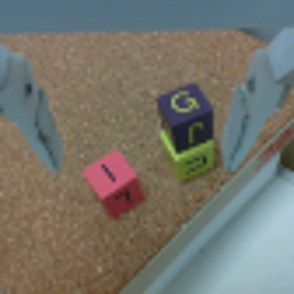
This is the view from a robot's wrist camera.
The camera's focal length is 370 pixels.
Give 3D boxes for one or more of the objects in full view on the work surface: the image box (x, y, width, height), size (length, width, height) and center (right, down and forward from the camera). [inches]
1. red letter cube: [84, 150, 60, 67], [1.4, 1.4, 1.4], [-1.1, 1.3, 12.1] in
2. lime green cube: [161, 130, 53, 52], [1.7, 1.0, 1.5], [1.3, 0.5, 12.2] in

